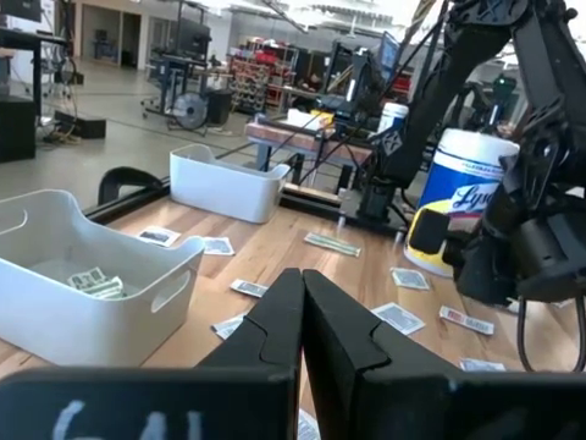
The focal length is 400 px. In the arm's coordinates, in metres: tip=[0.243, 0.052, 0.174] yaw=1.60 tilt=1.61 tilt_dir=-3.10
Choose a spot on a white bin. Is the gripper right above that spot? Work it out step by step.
White bin: pixel (14, 243)
Spot straight below the gripper: below the image
Error right in the image ≈ -0.243 m
Error up in the image ≈ 0.265 m
Image right, in the arm's axes = (cos(yaw), sin(yaw)) = (cos(1.60), sin(1.60)) = (-0.029, 1.000)
Image up, in the arm's axes = (-sin(yaw), cos(yaw)) = (-1.000, -0.029)
Move = error right · image right + error up · image up = -0.243 · (-0.029, 1.000) + 0.265 · (-1.000, -0.029) = (-0.258, -0.251) m
New position = tip + move = (0.243, 0.052) + (-0.258, -0.251) = (-0.015, -0.199) m
Distance to move = √((-0.258)² + (-0.251)²) = 0.360 m
Lined up (within 0.02 m)? 0.360 ≥ 0.02, so no
